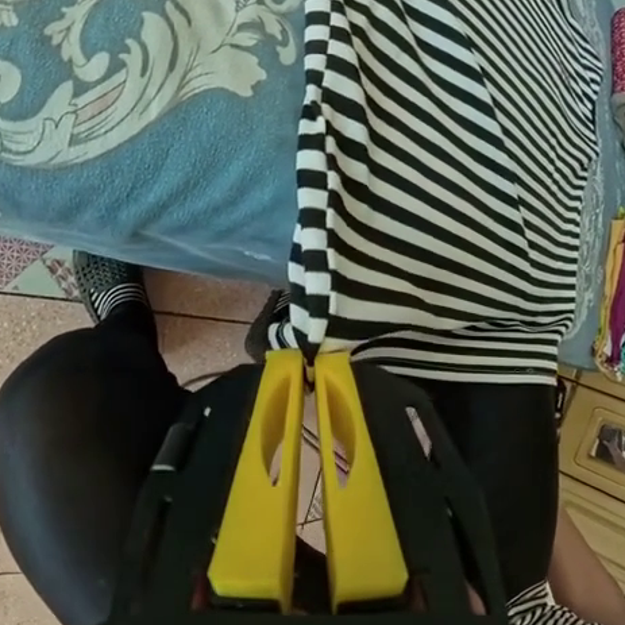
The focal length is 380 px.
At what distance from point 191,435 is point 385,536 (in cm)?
5.2

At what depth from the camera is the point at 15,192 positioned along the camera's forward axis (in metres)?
0.13

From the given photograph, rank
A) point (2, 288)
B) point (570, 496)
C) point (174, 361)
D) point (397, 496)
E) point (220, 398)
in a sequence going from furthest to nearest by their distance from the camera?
point (570, 496) → point (174, 361) → point (2, 288) → point (220, 398) → point (397, 496)

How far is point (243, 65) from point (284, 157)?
48mm

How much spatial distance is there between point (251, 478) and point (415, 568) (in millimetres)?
39

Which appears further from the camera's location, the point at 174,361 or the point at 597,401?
the point at 597,401

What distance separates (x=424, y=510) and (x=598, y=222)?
766mm

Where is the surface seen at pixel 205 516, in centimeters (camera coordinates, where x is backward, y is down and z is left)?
(-6.7, 4.0, 2.2)

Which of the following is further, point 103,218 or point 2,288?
point 2,288

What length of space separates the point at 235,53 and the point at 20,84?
92 mm

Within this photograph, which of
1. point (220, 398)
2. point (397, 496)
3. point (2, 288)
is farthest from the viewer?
point (2, 288)

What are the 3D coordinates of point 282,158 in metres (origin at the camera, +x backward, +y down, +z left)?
(-0.174, -0.073, 0.014)

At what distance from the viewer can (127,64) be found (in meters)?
0.12

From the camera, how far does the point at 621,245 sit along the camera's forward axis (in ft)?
2.25

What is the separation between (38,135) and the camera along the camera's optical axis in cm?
11.5

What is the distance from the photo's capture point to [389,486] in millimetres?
75

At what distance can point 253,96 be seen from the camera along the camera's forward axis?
0.16 metres

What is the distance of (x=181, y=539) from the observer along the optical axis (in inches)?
2.44

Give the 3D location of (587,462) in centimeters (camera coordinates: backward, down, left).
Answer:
(-116.1, 54.2, -107.6)

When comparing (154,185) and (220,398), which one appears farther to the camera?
(154,185)

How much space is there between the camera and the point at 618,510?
3.430 ft

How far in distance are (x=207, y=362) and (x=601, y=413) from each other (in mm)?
1420

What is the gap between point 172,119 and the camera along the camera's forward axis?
14.2 centimetres
